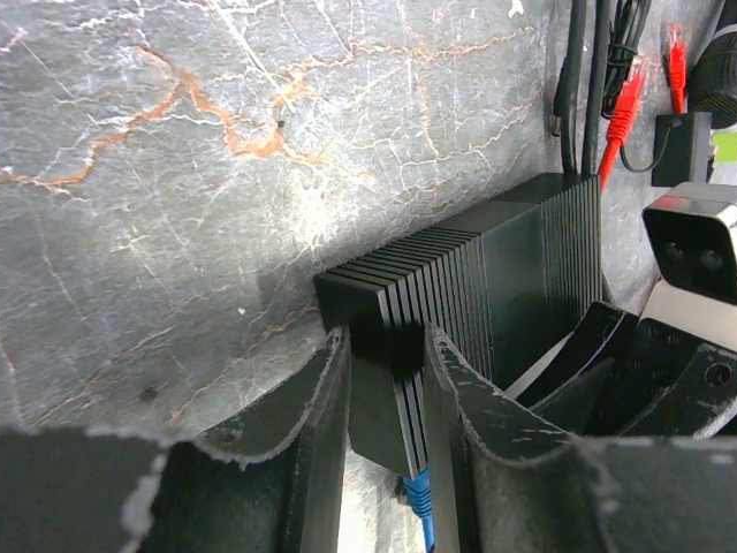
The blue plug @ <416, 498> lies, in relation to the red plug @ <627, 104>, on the left side of it in the image.
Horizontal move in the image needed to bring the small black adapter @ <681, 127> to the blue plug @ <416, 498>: left.
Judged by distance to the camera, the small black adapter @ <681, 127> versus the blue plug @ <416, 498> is farther.
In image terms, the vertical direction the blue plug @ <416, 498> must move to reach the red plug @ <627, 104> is up.
